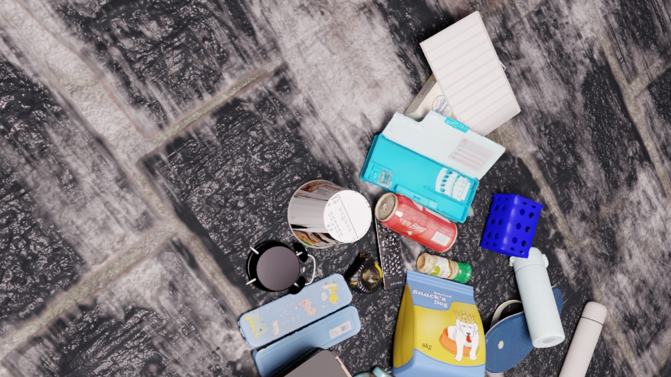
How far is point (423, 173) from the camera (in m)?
1.14
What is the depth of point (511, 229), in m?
1.24
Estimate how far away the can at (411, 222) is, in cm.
116.7
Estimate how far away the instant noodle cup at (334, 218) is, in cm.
107.0
